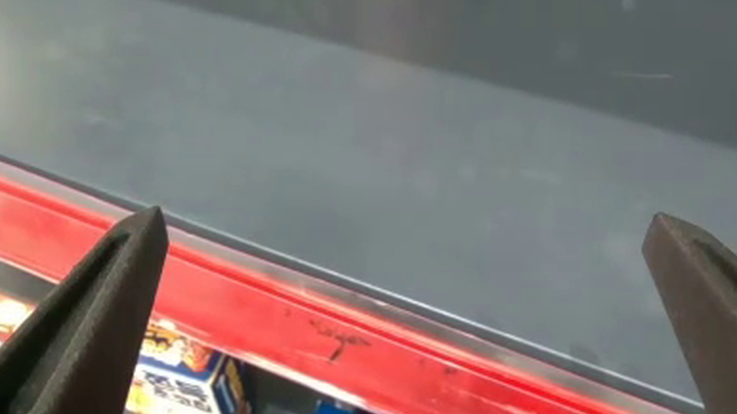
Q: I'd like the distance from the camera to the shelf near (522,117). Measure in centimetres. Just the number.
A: 33.3
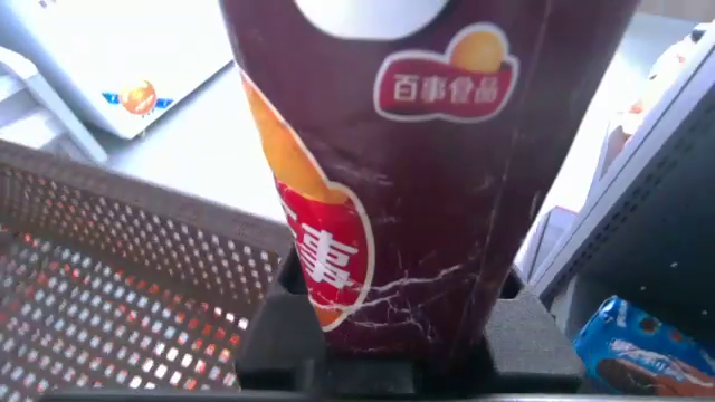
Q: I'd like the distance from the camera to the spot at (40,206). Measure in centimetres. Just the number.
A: 27.3
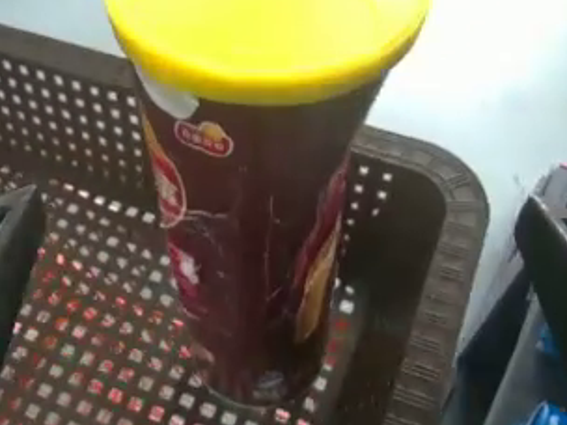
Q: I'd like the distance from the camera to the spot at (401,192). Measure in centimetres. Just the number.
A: 29.1
